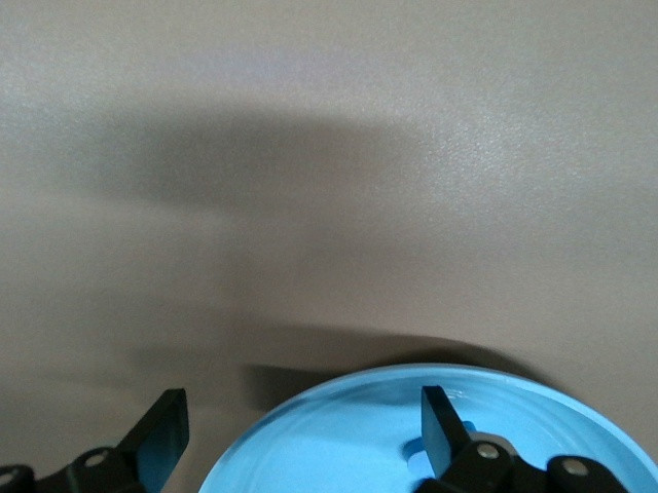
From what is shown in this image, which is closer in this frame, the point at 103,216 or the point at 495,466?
the point at 495,466

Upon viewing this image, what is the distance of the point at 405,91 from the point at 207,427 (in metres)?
0.16

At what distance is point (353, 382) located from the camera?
13.6 centimetres

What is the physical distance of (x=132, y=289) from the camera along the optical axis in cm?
16.2

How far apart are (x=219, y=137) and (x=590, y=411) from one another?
0.16 m

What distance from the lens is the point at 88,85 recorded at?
14.5 cm

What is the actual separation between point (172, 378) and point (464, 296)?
126mm

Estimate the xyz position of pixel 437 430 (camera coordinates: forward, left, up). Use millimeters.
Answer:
(125, -34, -58)

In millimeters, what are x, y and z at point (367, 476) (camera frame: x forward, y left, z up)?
(170, -16, -98)

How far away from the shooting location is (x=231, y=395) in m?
0.17

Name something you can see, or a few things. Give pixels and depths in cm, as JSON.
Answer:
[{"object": "blue plate", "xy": [339, 437], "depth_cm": 16.6}]

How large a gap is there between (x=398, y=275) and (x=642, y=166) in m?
0.10

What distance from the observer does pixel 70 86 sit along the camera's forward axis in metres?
0.15

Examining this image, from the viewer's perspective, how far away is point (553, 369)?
16.0 cm

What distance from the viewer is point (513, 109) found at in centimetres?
14.0

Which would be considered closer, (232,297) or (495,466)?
(495,466)

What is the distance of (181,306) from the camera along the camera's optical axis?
0.533ft
